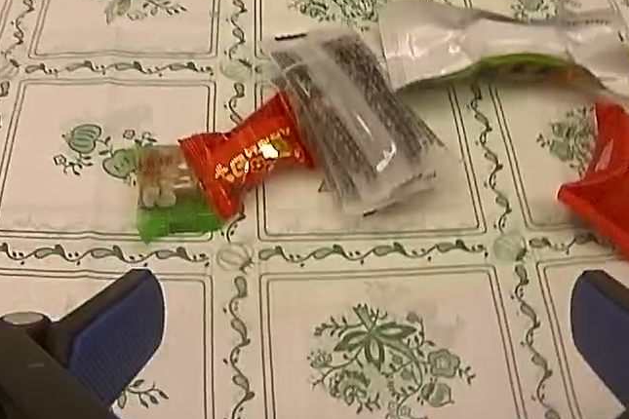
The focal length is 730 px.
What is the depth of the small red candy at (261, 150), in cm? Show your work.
True size ≈ 4.2 cm
Opposite edges: (199, 181), (299, 133)
Size in pixels = √((299 − 199)² + (181 − 133)²) = 111 px
Depth = focal length × true size / size in pixels = 730 × 4.2 / 111 = 27.6 cm
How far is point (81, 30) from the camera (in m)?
0.308
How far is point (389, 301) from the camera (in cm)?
24.8
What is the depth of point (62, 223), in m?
0.248
